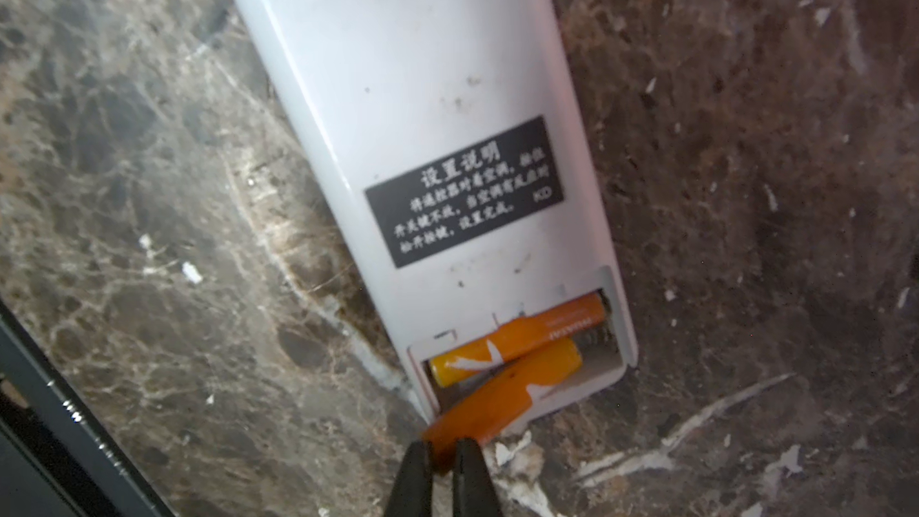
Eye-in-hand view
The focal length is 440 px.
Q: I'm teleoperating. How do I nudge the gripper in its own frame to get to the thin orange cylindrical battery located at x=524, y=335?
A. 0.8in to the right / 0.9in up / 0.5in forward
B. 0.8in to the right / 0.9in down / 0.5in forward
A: A
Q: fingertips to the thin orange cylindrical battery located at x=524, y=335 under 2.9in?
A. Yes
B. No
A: A
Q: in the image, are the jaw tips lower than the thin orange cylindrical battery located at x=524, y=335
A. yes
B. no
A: A
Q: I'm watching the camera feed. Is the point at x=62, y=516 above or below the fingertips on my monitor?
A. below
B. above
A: A
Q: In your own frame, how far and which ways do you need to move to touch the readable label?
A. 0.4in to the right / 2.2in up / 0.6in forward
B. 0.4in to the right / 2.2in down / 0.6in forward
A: A
